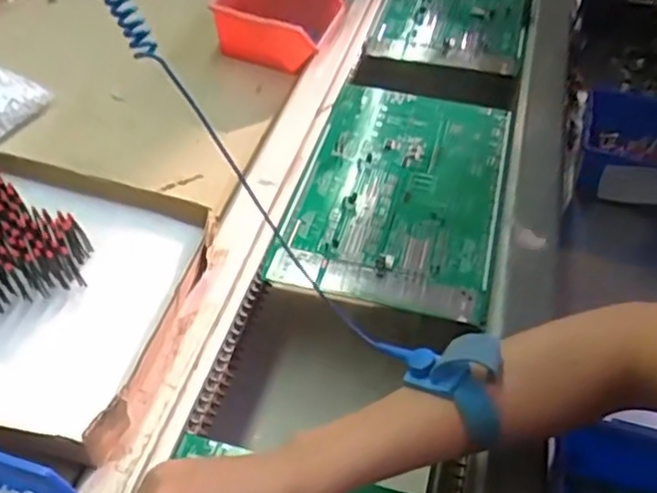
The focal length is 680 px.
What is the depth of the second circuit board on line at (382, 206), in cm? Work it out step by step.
Edge pixels: (413, 95), (377, 304)
Actual span ≈ 20.0 cm
Apparent span = √((413 - 377)² + (304 - 95)²) = 212 px
Distance = focal length · actual span / apparent span = 680 · 20.0 / 212 = 64.2 cm
